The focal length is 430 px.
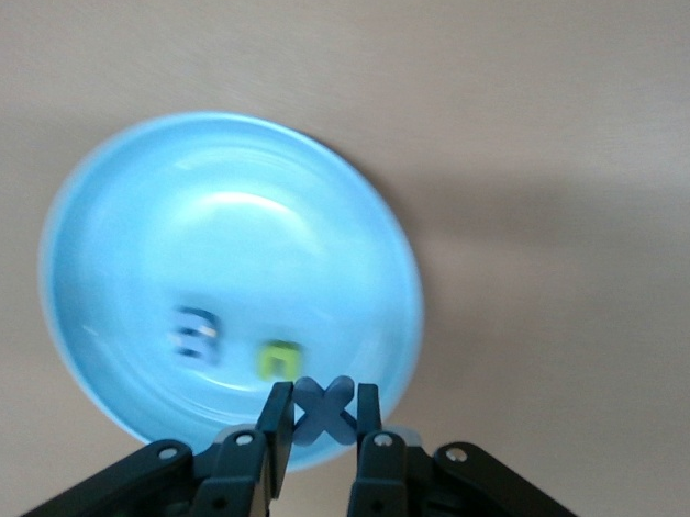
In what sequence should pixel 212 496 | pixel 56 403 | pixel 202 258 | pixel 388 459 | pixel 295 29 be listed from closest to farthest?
pixel 212 496 → pixel 388 459 → pixel 295 29 → pixel 202 258 → pixel 56 403

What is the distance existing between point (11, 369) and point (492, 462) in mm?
306

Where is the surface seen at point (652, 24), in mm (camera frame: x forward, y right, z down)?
(194, 142, -108)

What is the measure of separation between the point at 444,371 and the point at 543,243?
0.091 m

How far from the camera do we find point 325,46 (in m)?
0.210

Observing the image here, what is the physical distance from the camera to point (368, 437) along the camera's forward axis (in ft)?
0.390

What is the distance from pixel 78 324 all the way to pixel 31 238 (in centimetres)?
6.0

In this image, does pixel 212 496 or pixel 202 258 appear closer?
pixel 212 496

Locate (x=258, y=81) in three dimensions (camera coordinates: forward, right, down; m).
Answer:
(0.218, -0.044, -0.090)

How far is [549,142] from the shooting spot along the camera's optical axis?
8.30 inches

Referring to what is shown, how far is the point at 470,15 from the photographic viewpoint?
20.1 cm

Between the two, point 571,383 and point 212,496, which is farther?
point 571,383

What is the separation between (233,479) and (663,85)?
24.4 centimetres

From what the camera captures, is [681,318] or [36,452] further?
[36,452]

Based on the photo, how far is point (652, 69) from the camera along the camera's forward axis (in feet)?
0.652

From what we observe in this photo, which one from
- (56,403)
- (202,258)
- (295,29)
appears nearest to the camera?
(295,29)

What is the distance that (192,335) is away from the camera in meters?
0.243

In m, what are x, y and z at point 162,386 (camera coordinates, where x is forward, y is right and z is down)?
(0.259, -0.111, 0.078)

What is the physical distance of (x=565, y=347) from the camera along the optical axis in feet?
0.774

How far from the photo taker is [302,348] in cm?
24.5

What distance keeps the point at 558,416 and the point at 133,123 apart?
0.292m

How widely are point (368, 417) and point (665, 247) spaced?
7.43 inches

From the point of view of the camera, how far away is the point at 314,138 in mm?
222
